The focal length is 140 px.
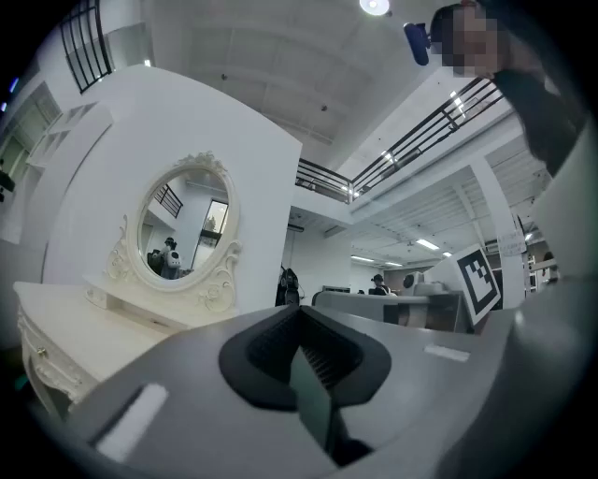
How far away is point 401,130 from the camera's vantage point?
8.229 ft

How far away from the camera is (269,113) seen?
3.510 meters

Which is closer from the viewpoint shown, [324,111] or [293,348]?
[293,348]

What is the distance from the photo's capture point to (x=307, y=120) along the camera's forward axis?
362.4cm

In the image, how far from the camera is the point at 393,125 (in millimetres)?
2511

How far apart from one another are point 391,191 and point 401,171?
1.308ft

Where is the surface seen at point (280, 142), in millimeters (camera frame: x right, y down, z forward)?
(-132, -693, 902)

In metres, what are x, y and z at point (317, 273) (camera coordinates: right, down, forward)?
(0.497, 0.967, 3.757)

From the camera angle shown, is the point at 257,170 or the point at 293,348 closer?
the point at 293,348

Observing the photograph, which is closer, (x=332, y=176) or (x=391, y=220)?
(x=391, y=220)

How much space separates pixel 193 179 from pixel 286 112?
452.1 centimetres

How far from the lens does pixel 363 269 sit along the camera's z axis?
5152 millimetres

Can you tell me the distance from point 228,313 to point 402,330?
0.635m

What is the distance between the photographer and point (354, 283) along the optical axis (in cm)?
486.2

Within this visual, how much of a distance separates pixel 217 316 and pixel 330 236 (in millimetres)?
3748

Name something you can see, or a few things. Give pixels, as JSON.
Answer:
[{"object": "table", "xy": [64, 322]}]

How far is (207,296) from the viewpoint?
1.599 ft

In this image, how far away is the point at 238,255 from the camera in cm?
61.9
